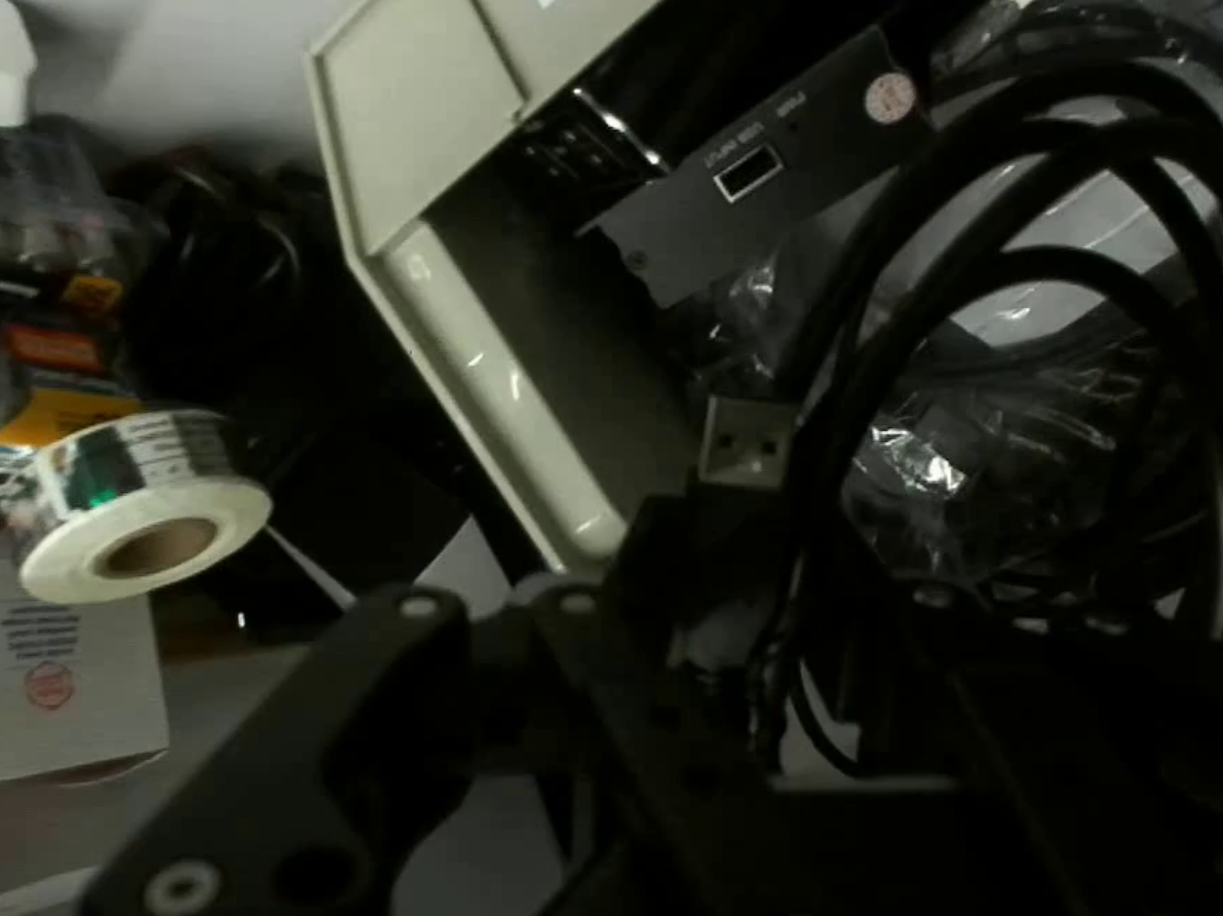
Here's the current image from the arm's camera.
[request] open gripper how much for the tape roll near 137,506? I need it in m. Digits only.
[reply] 0.056
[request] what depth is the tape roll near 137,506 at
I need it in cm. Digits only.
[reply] 24.5
